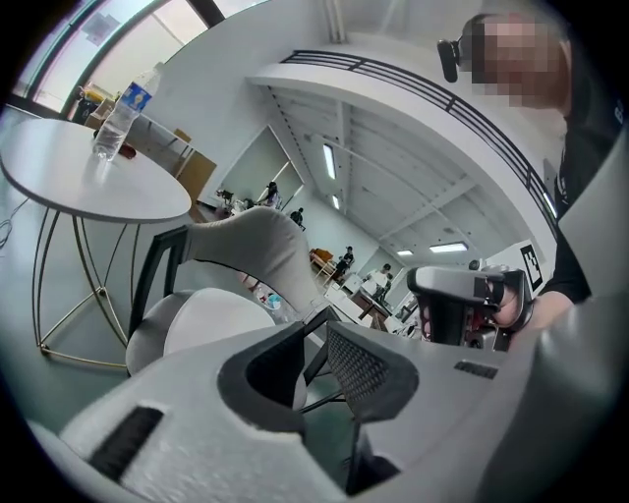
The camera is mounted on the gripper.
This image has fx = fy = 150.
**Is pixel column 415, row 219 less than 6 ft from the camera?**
no

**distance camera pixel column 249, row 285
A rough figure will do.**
5 ft

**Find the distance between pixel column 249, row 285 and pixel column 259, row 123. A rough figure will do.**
12 ft

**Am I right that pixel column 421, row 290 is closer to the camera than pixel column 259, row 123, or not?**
yes

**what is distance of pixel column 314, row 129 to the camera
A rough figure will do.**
9 ft

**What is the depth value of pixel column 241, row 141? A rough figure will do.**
9 ft

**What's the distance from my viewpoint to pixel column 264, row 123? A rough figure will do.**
9 ft

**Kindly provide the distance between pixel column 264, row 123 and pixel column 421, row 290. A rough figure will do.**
14 ft

